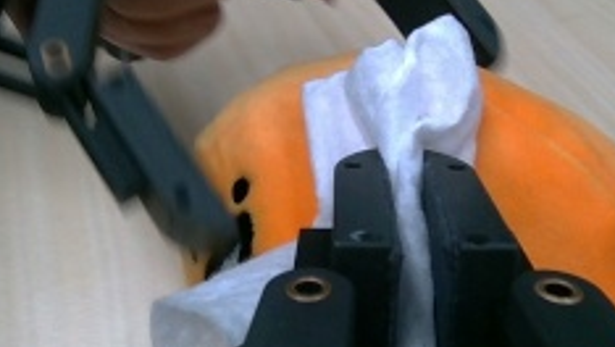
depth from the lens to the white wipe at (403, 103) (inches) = 4
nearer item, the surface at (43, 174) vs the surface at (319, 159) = surface at (319, 159)
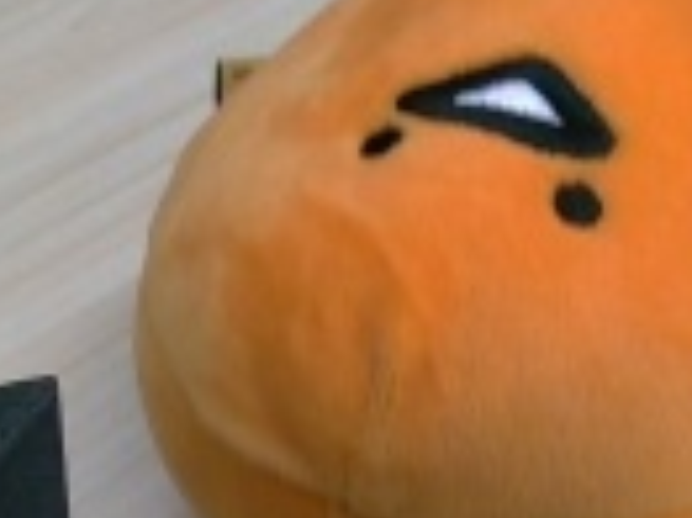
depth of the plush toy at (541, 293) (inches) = 5
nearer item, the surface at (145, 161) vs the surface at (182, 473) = surface at (182, 473)
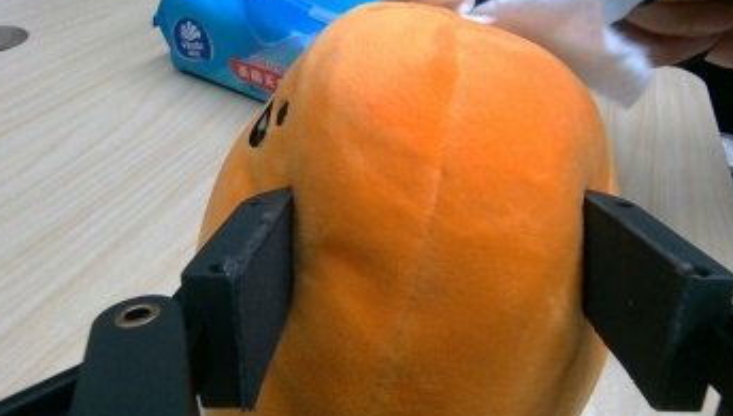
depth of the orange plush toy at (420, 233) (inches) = 3
